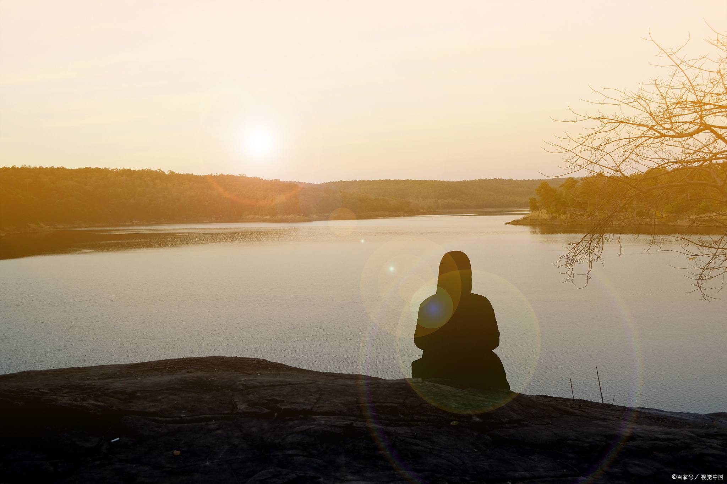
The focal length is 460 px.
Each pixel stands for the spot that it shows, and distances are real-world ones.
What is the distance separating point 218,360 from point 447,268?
3140 mm

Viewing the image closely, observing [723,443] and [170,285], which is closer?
[723,443]

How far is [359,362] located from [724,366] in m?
6.35

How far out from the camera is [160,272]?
2212 cm

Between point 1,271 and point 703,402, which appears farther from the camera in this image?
point 1,271

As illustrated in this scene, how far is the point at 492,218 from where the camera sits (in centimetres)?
7444

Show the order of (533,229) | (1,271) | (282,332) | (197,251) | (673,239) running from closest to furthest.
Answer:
(282,332), (1,271), (673,239), (197,251), (533,229)

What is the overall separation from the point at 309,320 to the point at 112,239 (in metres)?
41.2

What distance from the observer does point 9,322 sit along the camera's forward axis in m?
12.1

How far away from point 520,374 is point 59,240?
49.5 meters

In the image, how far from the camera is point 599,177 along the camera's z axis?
502 centimetres

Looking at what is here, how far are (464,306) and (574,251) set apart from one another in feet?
5.32

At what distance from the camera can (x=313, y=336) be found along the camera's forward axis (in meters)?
10.5

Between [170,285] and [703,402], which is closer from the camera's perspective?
[703,402]

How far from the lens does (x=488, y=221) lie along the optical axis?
65.9m

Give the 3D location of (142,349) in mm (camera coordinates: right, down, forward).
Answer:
(-4614, 2242, 9523)

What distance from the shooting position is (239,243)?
39375mm

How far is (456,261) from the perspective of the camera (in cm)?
432

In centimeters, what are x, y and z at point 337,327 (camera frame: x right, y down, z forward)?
(-65, 213, 1127)

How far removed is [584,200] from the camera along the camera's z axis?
5.45 m

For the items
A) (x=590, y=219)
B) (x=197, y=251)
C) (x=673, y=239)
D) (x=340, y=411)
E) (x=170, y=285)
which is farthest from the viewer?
(x=197, y=251)

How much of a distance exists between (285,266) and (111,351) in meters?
14.3

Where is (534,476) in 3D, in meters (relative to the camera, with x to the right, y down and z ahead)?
(1.03, 1.42, 2.75)
